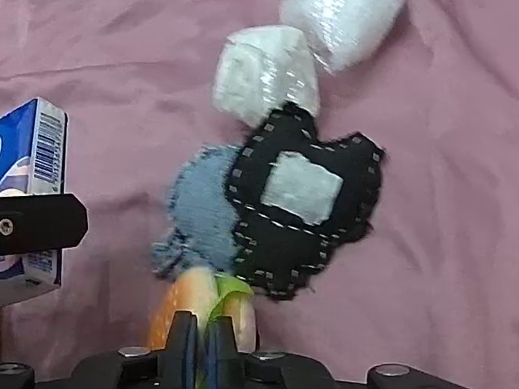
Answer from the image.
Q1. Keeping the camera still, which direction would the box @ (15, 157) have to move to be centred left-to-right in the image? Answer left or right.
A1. Right.

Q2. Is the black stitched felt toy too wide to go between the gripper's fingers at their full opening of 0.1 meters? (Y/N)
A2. N.

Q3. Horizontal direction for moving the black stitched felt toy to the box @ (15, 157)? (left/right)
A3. Left.

